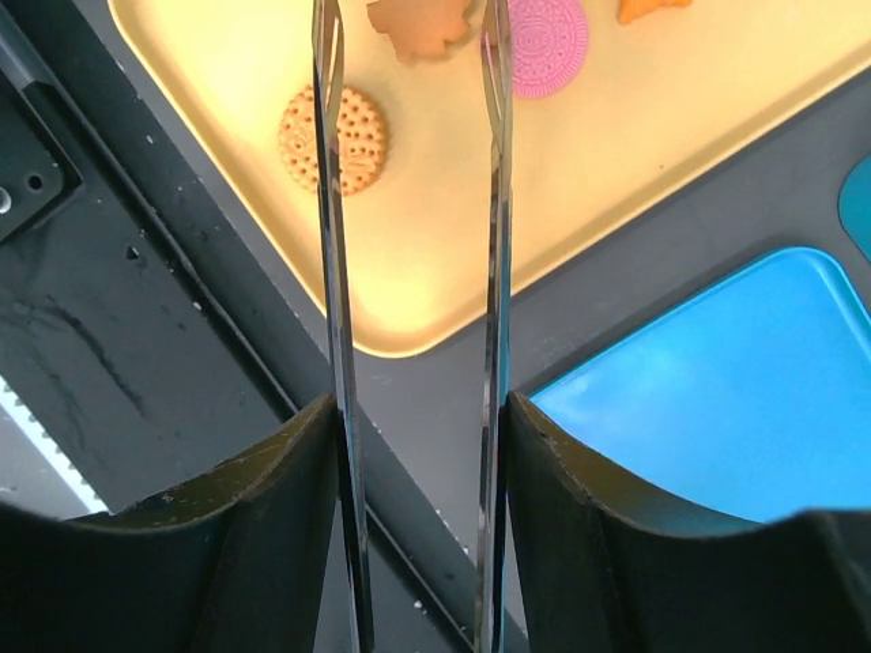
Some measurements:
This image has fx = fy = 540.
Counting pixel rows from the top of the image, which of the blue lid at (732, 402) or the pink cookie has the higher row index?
The blue lid.

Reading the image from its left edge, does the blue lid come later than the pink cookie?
Yes.

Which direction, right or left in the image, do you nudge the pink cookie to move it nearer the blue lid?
Right.

